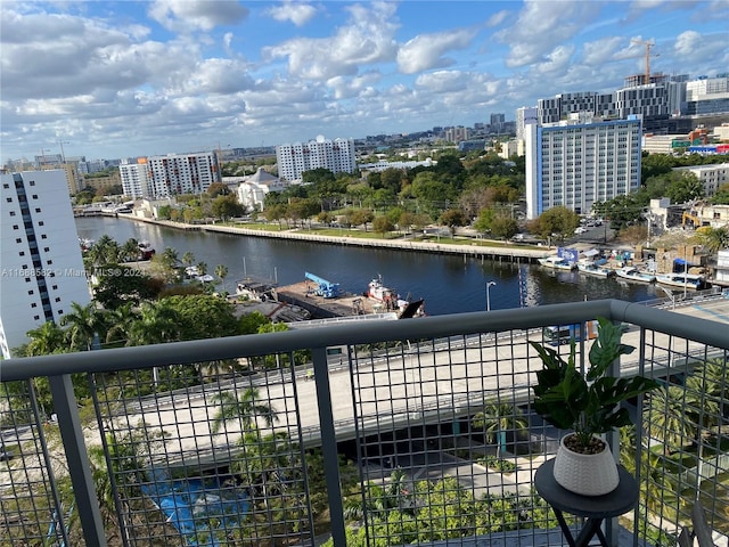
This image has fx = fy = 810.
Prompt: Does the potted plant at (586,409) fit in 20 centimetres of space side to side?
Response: No.

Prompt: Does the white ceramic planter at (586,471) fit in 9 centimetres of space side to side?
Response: No.

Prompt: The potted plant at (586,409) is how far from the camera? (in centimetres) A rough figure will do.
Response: It's 186 centimetres away.

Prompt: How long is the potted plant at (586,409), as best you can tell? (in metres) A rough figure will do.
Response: Around 0.41 metres, longest side.

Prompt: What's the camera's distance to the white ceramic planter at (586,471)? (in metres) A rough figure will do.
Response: It's 1.86 metres away.

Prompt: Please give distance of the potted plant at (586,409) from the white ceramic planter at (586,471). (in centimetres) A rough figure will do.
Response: They're about 14 centimetres apart.

